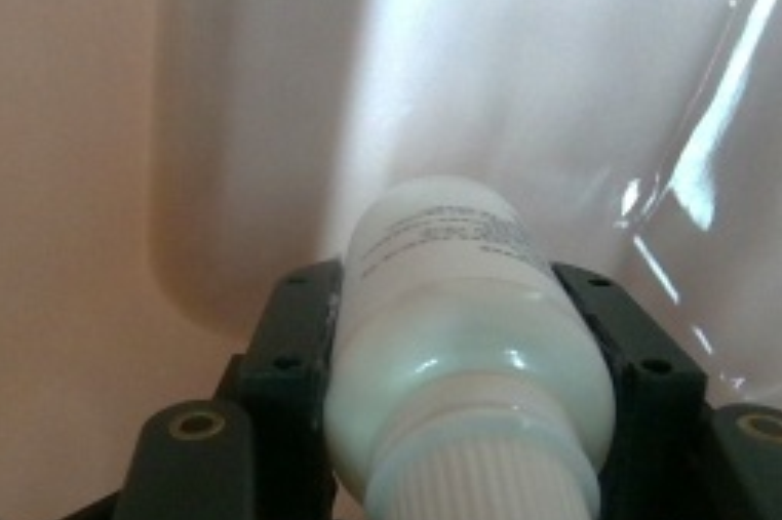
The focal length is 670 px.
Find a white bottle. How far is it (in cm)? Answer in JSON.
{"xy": [469, 398], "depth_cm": 6.7}
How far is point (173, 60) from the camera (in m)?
0.119
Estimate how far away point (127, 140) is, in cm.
12.6
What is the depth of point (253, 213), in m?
0.131
